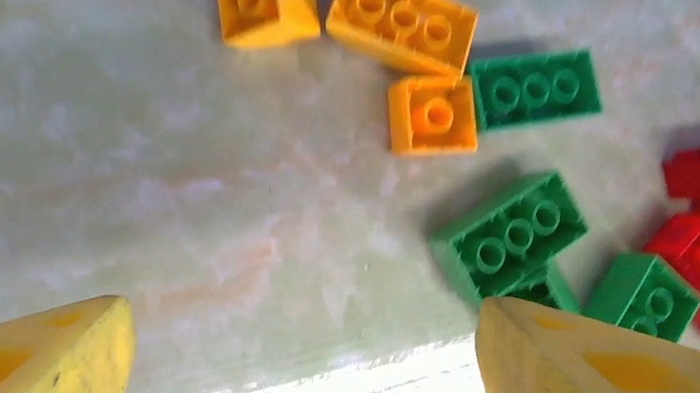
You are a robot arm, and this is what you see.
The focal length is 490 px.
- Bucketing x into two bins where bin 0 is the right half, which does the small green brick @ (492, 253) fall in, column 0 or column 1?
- column 0
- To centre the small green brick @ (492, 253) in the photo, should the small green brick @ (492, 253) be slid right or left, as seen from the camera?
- left
